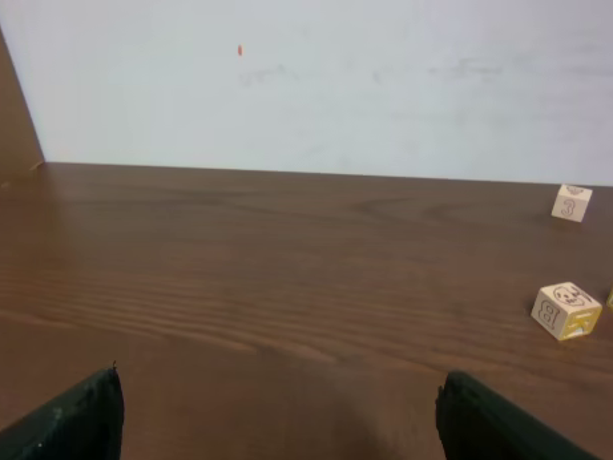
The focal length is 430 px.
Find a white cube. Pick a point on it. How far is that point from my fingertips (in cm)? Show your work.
Where the fingertips would meet: at (276, 393), depth ≈ 9.5 cm
White cube: at (575, 197), depth ≈ 46.5 cm
Forward = object depth - fingertip depth = 46.5 - 9.5 = 37.0 cm
Right of the fingertips ≈ 32.1 cm
Down from the fingertips ≈ -8.0 cm
Total distance = sqrt(forward^2 + right^2 + down^2) = sqrt(37.0^2 + 32.1^2 + (-8.0)^2) = 49.6 cm
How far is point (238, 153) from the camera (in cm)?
63.2
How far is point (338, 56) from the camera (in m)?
0.534
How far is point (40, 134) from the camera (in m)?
0.693
